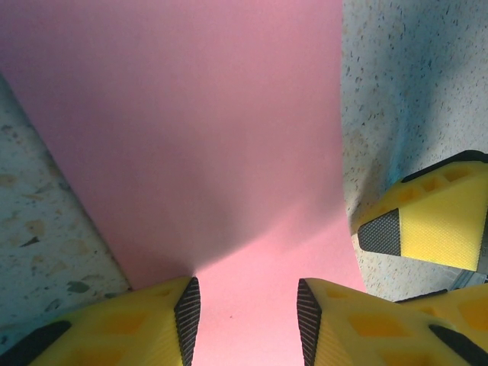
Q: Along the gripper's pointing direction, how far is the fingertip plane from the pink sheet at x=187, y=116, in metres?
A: 0.008 metres
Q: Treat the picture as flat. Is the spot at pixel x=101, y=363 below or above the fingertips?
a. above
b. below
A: b
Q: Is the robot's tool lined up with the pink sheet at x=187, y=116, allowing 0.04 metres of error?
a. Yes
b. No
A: b
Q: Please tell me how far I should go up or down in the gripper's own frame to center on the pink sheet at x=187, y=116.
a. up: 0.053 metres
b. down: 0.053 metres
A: a
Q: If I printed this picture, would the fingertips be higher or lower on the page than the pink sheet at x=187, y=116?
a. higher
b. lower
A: b
